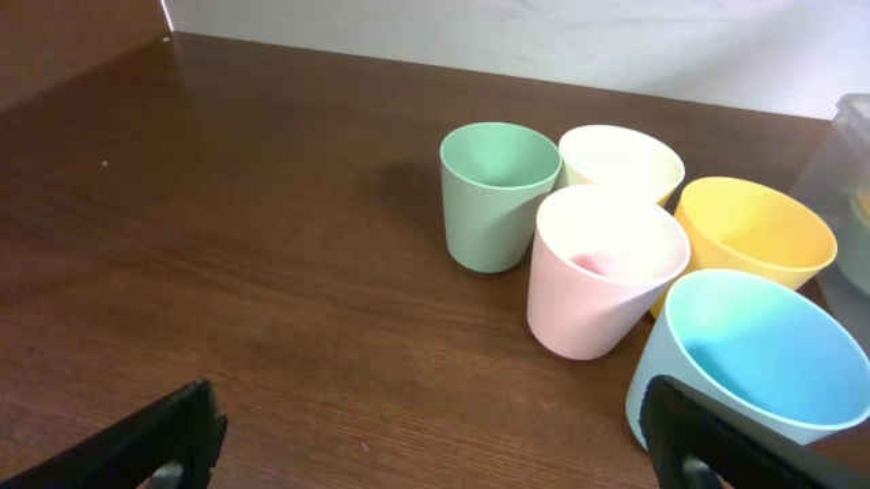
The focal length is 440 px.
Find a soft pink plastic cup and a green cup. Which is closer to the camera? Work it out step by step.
Soft pink plastic cup: at (612, 250), depth ≈ 27.0 cm
Green cup: at (499, 156), depth ≈ 31.1 cm
Depths: 27.0 < 31.1
Closer to the camera: soft pink plastic cup
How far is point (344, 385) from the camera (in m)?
0.250
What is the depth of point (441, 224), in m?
0.354
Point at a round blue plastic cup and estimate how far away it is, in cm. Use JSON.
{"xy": [748, 341], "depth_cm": 22.0}
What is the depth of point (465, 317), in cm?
28.8
